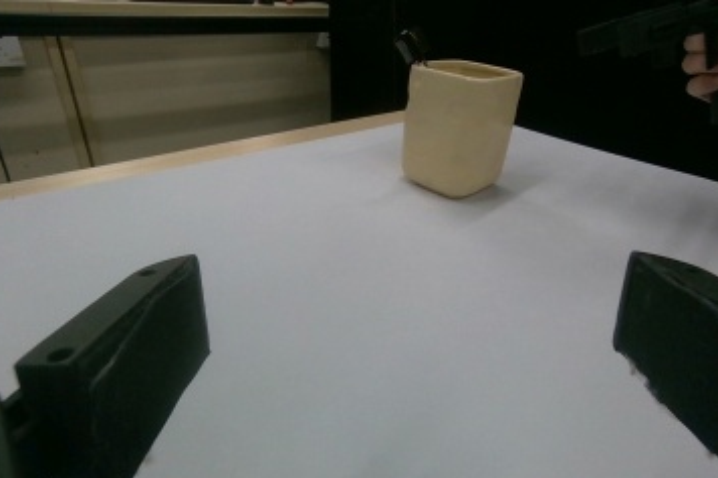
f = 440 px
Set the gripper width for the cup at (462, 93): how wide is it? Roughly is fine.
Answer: 4 in
